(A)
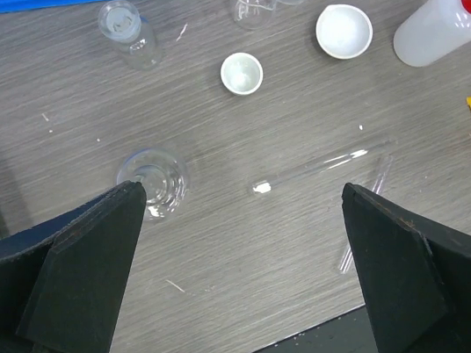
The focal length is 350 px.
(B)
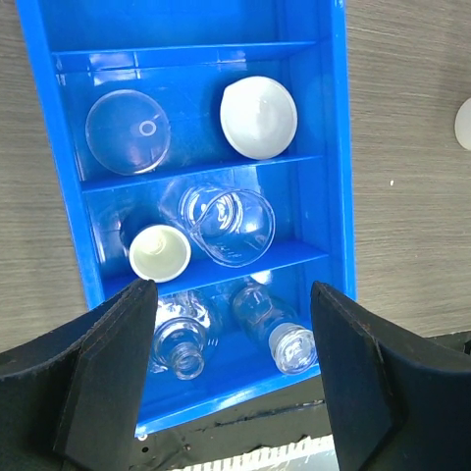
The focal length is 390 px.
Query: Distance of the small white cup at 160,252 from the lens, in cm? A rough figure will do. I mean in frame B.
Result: 29
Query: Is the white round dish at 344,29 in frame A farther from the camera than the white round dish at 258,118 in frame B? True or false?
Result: True
